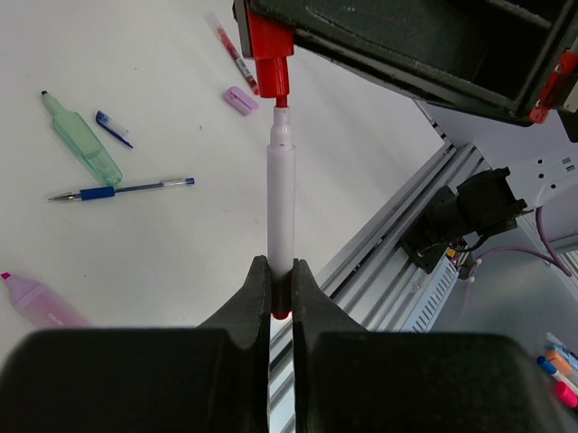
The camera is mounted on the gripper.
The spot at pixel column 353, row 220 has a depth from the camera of 19.9 inches.
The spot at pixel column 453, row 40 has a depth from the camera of 3.9 inches.
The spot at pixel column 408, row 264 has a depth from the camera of 20.8 inches.
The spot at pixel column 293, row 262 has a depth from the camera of 5.1 inches.
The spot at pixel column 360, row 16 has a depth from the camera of 3.5 inches.
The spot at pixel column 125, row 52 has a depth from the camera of 16.3 inches.
